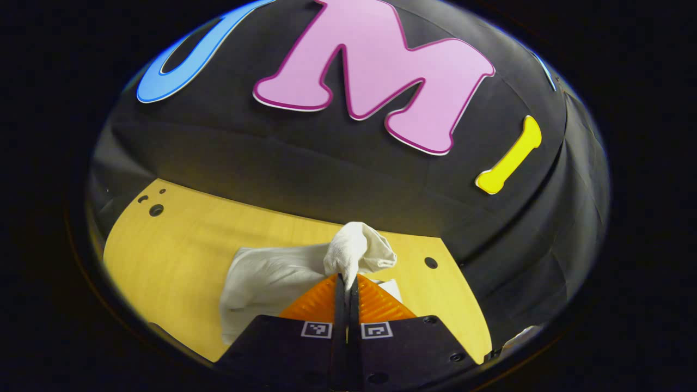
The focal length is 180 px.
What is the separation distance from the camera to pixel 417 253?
507 millimetres

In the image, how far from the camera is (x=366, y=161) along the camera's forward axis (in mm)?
305

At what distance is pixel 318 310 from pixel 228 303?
0.807 feet

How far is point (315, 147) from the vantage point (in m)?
0.275

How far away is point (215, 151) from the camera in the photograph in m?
0.258

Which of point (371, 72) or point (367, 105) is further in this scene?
point (367, 105)

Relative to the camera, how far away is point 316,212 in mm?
439

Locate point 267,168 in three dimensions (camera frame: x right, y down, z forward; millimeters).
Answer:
(-158, -68, 308)

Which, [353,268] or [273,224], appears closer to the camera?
[353,268]

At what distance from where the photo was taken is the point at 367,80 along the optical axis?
187 mm

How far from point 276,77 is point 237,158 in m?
0.190

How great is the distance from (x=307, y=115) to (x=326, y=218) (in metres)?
0.311

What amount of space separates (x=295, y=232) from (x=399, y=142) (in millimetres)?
344

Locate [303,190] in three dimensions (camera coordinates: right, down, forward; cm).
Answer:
(-9.7, -2.2, 36.3)

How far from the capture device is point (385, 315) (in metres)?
0.073

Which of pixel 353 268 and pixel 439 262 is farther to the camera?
pixel 439 262

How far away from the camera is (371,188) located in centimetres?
36.3
